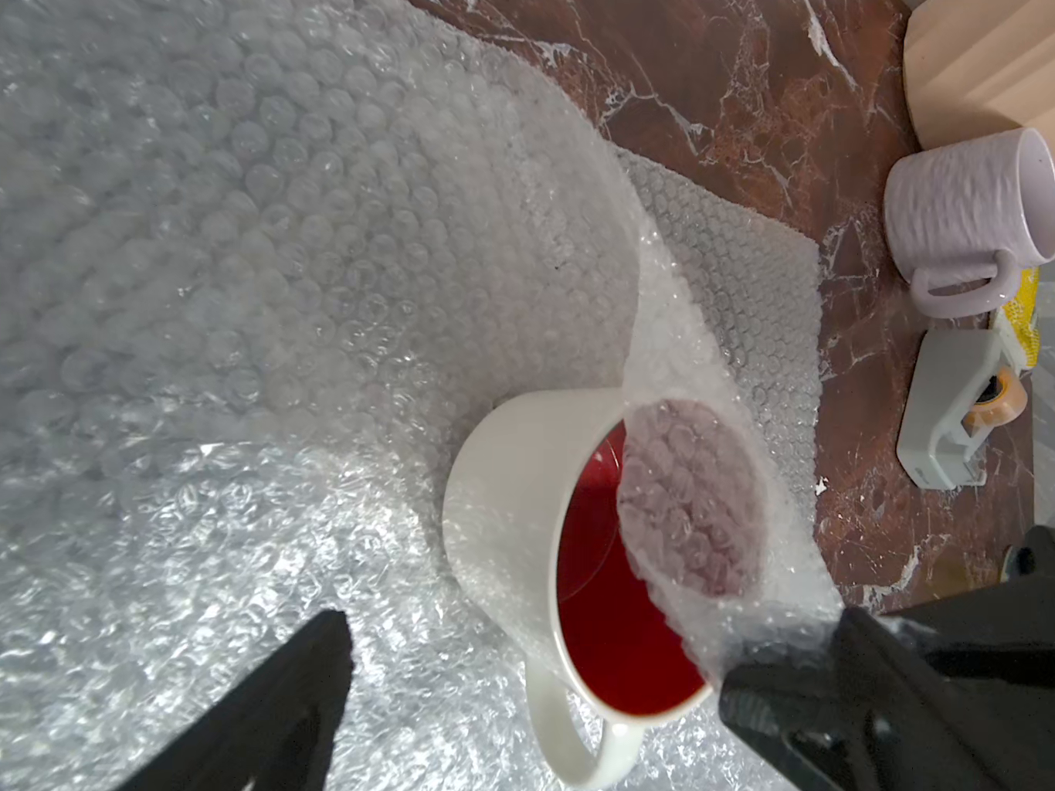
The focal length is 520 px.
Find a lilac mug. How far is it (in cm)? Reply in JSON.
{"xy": [975, 193], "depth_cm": 35.1}
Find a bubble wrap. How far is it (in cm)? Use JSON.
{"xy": [239, 225], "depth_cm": 16.2}
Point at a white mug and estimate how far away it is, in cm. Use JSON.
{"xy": [527, 450], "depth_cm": 15.1}
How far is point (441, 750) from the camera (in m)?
0.185
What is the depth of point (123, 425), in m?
0.143
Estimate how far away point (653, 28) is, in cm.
27.6
